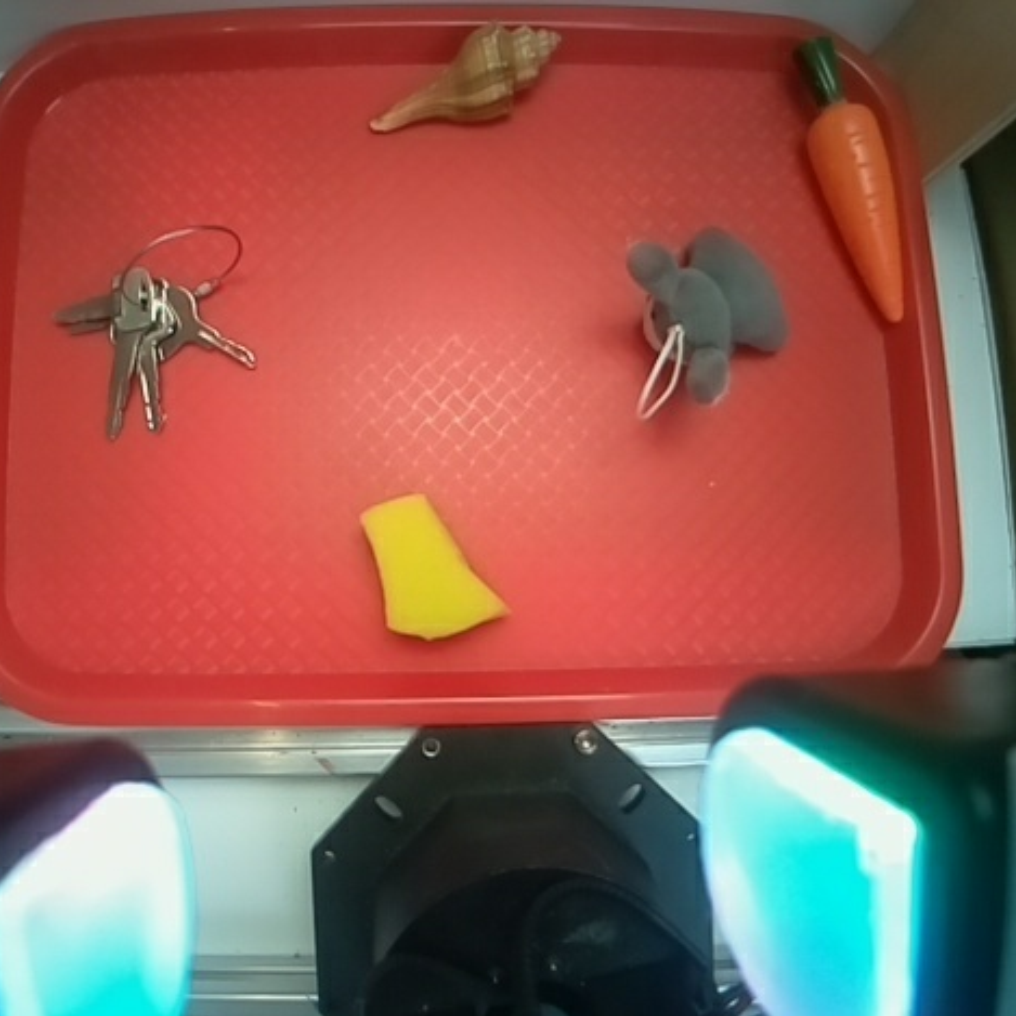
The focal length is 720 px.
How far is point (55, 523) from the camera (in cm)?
28.8
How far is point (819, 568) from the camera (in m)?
0.294
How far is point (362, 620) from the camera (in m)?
0.288
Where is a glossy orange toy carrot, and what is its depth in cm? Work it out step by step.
Location: (845, 146)
Edge pixels: (821, 191), (889, 168)
Size in pixels = √((889 − 821)² + (191 − 168)²) = 72 px
Actual size ≈ 2.9 cm
Distance from the camera = focal length × actual size ÷ size in pixels = 720 × 2.9 ÷ 72 = 29.0 cm
